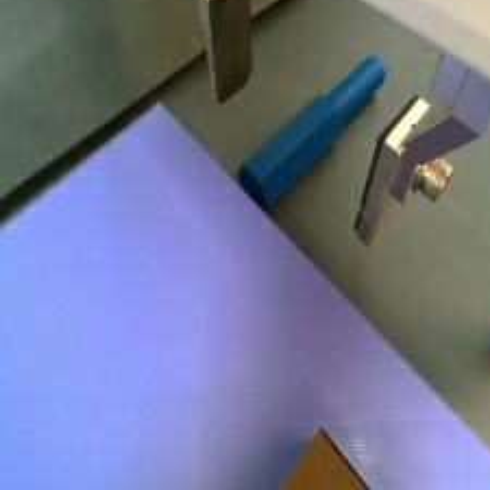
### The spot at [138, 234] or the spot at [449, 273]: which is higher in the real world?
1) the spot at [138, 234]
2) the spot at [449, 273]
1

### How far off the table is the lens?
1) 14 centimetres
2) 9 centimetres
1

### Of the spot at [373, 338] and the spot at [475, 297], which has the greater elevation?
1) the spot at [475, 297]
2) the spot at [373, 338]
2

